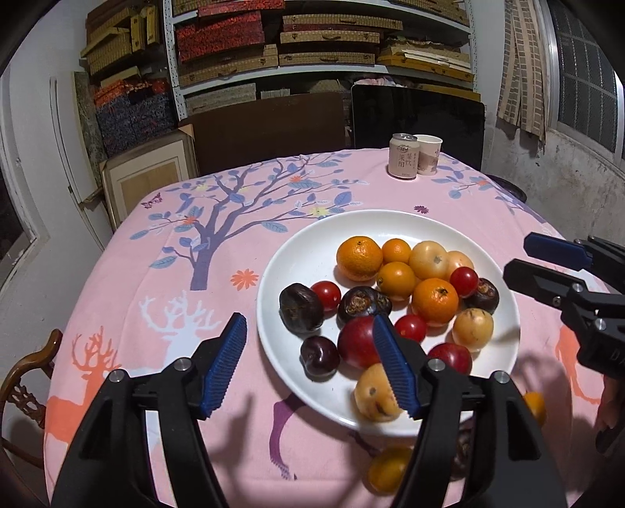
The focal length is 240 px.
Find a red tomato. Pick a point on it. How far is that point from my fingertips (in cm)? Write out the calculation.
Where the fingertips would meet: pixel (308, 320), depth ≈ 13.1 cm
Red tomato: pixel (326, 290), depth ≈ 20.9 cm
Forward = object depth - fingertip depth = 20.9 - 13.1 = 7.8 cm
Right of the fingertips ≈ 1.6 cm
Down from the fingertips ≈ -0.6 cm
Distance = √(forward² + right² + down²) = √(7.8² + 1.6² + (-0.6)²) = 8.0 cm
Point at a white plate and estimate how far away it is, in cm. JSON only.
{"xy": [307, 260], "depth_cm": 26.2}
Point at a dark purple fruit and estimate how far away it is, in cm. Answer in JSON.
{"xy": [317, 351], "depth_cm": 16.4}
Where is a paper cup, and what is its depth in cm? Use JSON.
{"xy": [428, 143], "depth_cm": 42.5}
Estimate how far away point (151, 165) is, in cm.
103.3
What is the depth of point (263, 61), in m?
0.905
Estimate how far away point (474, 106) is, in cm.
107.7
